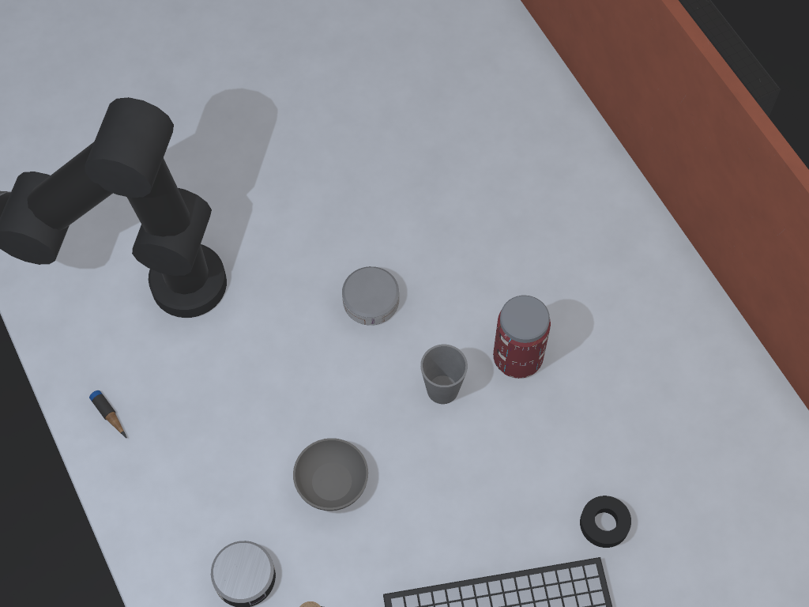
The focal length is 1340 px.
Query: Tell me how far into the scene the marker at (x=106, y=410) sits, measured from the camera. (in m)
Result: The distance from the camera to the marker at (x=106, y=410) is 1.92 m.
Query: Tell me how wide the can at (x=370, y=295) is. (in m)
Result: The physical width of the can at (x=370, y=295) comes out to 0.08 m.
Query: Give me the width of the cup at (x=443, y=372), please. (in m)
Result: The cup at (x=443, y=372) measures 0.06 m across.
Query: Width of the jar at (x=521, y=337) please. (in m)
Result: The true width of the jar at (x=521, y=337) is 0.07 m.
